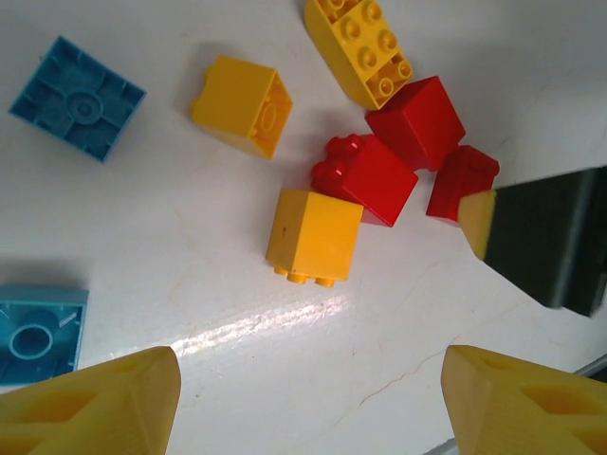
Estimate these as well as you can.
**Say someone nudges the blue lego at (x=74, y=99) straight away from the middle of the picture. Would it slide left or right?**
Left.

**Is the x-value of the red lego at (x=420, y=127) larger than that of the yellow lego at (x=243, y=104) in the image?**
Yes.

**After a horizontal flip of the picture, would the blue lego at (x=74, y=99) sit further to the right or left than the red lego at (x=420, y=127)?**
Right.

